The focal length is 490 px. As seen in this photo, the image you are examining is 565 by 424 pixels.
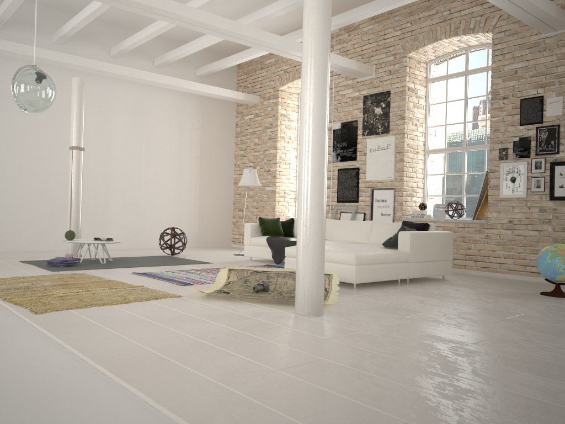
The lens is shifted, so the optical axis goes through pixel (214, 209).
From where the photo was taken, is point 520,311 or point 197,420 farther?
point 520,311

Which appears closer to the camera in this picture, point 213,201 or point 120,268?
point 120,268

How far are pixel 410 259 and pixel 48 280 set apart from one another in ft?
14.5

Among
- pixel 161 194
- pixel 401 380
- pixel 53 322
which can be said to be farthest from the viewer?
pixel 161 194

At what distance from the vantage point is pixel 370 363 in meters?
2.82

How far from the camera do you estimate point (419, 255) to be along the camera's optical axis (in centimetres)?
636

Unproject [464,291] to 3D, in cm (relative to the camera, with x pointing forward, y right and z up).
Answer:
(581, 295, -96)

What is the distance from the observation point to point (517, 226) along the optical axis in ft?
23.5

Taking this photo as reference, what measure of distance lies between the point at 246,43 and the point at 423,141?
3.82m

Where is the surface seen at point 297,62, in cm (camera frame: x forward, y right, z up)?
(1081, 182, 322)

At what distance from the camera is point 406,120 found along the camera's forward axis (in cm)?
871

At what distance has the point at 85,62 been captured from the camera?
9.18m

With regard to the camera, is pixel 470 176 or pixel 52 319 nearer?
pixel 52 319

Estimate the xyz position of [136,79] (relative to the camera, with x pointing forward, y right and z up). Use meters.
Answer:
(9.95, -1.58, 2.63)

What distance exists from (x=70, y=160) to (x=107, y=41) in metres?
3.32

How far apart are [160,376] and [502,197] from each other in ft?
22.1

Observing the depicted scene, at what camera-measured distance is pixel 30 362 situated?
8.93ft

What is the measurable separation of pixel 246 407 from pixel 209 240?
32.6ft

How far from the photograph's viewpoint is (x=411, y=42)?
8614mm

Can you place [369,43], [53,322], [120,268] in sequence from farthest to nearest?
[369,43] → [120,268] → [53,322]

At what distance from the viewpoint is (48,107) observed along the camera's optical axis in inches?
222

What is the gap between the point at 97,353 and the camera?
2874 millimetres

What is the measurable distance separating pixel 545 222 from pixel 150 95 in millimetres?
7856
